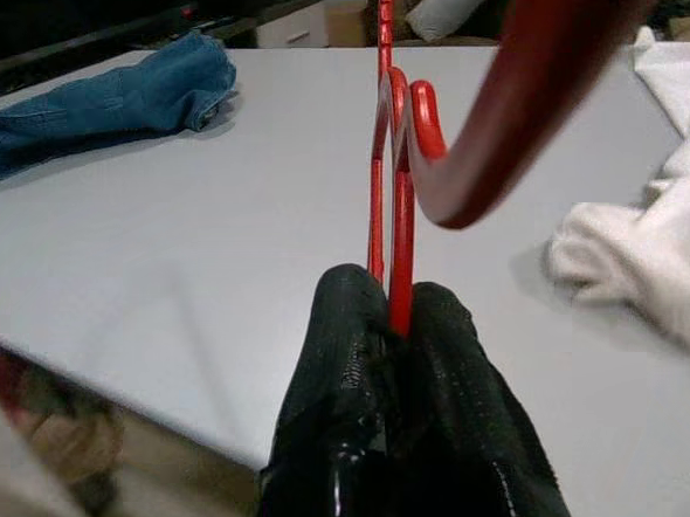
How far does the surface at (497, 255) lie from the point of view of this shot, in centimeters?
28.1 centimeters
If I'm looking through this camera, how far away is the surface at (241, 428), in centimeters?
21.5 centimeters
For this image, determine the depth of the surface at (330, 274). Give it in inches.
3.4 inches
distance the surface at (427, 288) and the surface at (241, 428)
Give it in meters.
0.161 meters
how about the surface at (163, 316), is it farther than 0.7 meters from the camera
No
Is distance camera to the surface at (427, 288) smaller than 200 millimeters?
Yes
